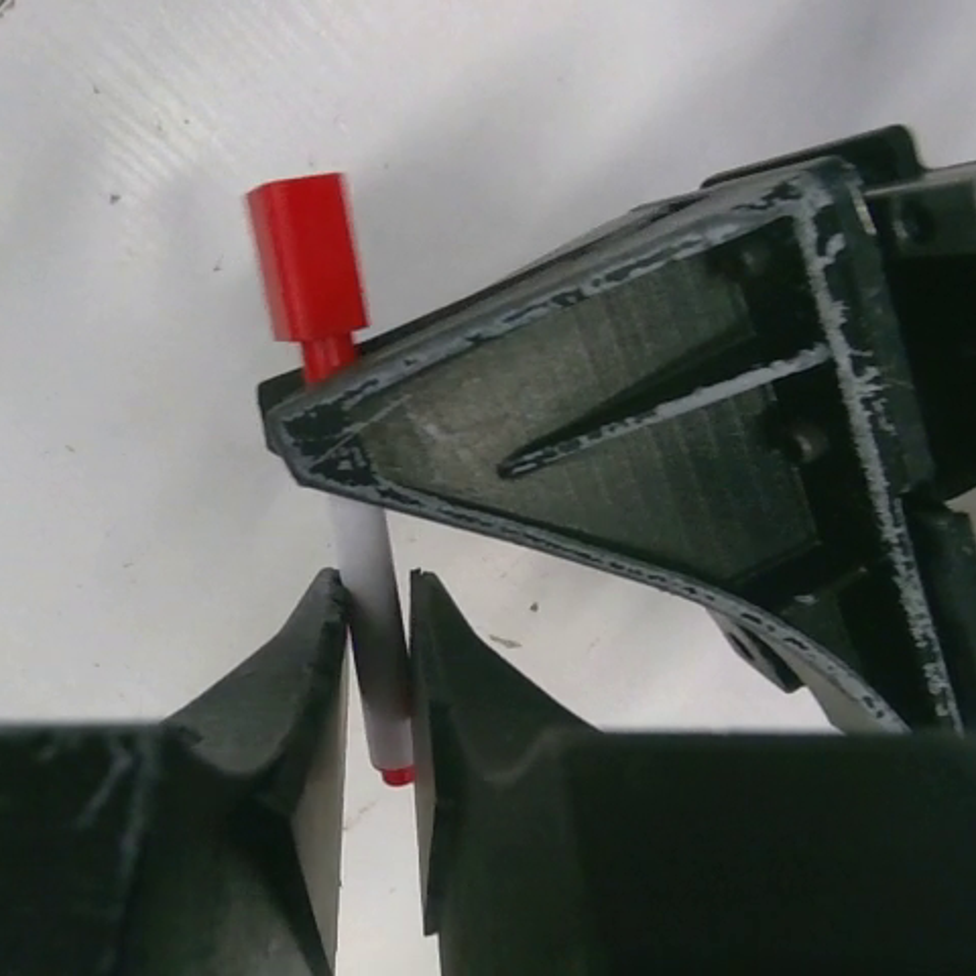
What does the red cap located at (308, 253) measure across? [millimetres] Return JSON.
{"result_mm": 14}
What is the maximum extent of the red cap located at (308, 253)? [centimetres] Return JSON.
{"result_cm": 2.8}
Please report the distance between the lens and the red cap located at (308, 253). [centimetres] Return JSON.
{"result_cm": 11.0}
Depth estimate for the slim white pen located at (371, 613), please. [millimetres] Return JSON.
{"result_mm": 131}
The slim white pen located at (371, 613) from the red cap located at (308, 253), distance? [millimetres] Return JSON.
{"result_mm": 58}
